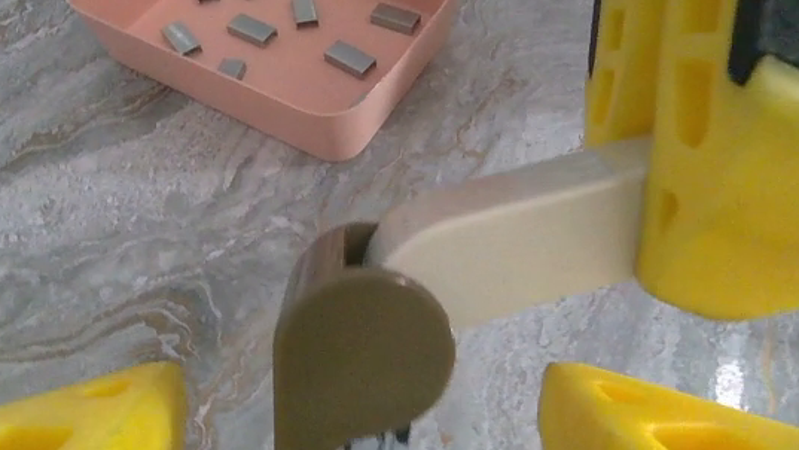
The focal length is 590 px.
Tell me whether the jaws would still fall short of the staples once pushed 40 cm along their axis. Answer yes or no.
no
How far left or right of the fingertips is the staples, in centimeters? Tell me briefly.
About 6.2 cm to the left.
